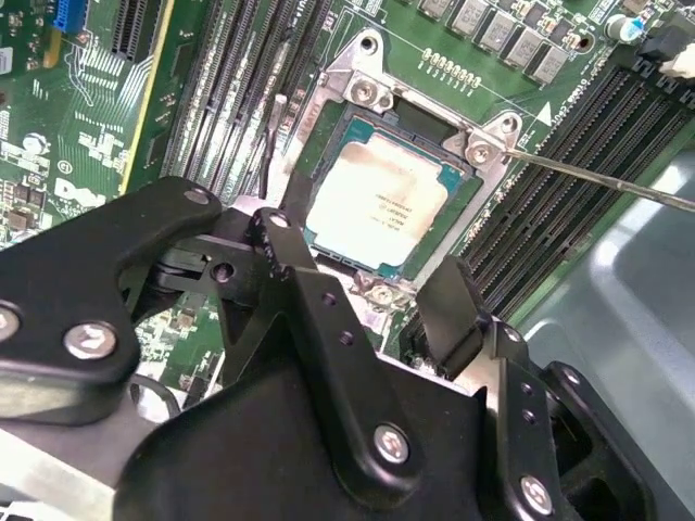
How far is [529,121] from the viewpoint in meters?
0.153

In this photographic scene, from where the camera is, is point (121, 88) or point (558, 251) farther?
point (558, 251)

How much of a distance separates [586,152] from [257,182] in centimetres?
12.2

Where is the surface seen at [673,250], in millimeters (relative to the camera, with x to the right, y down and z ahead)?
(118, -3, 153)

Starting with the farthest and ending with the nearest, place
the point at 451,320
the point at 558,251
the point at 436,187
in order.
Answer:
1. the point at 558,251
2. the point at 436,187
3. the point at 451,320

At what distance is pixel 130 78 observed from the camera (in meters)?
0.146

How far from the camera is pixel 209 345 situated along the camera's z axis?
0.696 feet

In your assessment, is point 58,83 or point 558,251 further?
point 558,251

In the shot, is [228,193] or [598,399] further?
[228,193]

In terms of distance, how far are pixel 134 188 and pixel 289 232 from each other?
6.3 cm

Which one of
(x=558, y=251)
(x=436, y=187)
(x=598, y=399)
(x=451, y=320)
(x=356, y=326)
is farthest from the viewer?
(x=558, y=251)

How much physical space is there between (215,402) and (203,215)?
0.048 meters

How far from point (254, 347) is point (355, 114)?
0.292ft

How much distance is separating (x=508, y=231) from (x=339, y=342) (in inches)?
4.82

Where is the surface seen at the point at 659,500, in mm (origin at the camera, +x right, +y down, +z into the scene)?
(61, 47, 82)

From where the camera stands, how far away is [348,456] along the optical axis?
0.059 m

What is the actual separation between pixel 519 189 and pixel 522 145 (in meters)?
0.016

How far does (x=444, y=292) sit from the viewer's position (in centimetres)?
13.7

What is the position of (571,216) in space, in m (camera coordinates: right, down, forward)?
(0.090, -0.017, 0.171)

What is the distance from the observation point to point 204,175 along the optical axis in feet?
0.530

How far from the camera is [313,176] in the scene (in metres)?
0.161

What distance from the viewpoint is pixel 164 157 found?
155mm

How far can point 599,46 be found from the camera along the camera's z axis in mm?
140
